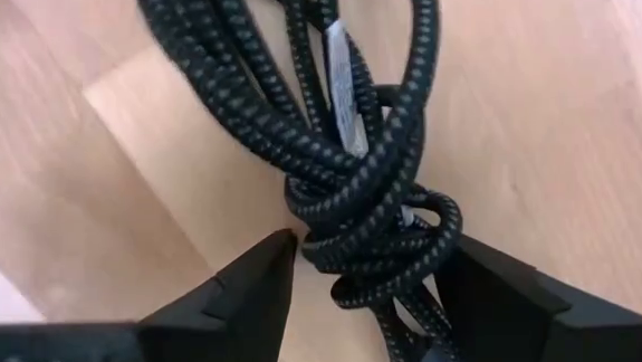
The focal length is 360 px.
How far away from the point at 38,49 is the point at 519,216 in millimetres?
142

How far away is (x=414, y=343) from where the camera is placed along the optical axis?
97mm

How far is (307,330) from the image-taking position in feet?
0.370

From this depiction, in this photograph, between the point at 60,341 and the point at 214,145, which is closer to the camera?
the point at 60,341

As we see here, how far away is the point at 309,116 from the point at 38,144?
72 millimetres

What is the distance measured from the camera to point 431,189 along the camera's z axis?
0.348 ft

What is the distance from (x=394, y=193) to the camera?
0.079 metres

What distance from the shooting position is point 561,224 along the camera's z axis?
4.50 inches

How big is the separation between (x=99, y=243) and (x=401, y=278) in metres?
0.083

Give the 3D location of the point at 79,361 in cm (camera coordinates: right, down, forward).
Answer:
(-2.3, 1.7, 3.5)

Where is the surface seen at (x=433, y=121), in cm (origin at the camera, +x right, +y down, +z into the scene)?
(3.3, -1.7, 10.3)

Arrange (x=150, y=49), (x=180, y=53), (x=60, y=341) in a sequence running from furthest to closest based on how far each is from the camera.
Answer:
(x=150, y=49) > (x=180, y=53) > (x=60, y=341)

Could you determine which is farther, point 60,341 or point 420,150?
point 420,150

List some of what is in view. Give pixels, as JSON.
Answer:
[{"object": "black braided cable coil", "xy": [341, 153]}]

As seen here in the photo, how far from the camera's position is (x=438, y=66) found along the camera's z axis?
10.1 centimetres

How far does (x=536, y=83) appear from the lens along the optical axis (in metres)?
0.104

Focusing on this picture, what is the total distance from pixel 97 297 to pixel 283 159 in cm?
7.4

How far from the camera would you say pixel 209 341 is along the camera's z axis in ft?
0.158
